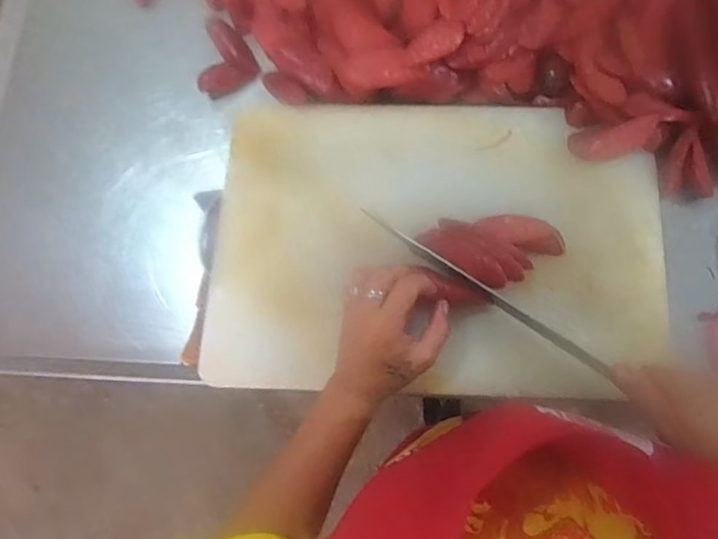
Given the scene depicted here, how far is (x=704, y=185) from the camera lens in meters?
0.50

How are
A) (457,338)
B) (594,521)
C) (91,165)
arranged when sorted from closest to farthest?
(594,521), (457,338), (91,165)

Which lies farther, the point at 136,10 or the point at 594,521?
the point at 136,10

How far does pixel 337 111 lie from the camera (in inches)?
21.95

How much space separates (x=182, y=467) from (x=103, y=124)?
111.6cm

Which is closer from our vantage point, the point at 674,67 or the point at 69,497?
the point at 674,67

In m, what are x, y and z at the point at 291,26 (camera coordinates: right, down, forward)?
(-0.070, -0.259, 0.566)

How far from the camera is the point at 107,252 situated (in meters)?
0.60

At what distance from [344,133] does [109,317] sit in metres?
0.31

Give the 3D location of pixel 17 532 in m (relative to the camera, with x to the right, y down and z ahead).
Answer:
(-0.854, 0.667, 1.443)

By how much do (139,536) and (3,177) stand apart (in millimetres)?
1164

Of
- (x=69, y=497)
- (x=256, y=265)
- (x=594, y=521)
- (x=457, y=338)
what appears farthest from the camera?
(x=69, y=497)

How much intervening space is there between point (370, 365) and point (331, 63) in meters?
0.32

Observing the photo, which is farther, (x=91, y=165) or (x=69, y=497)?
(x=69, y=497)

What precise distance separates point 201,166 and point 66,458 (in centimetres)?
119.4

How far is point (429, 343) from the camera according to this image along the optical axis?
1.445ft

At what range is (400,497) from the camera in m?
0.28

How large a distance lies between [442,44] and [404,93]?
66 millimetres

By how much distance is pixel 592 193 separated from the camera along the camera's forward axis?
490mm

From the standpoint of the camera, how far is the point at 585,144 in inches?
19.41

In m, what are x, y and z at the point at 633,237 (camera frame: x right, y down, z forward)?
(0.273, -0.032, 0.486)

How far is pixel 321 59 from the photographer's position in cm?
55.0

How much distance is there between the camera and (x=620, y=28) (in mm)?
499
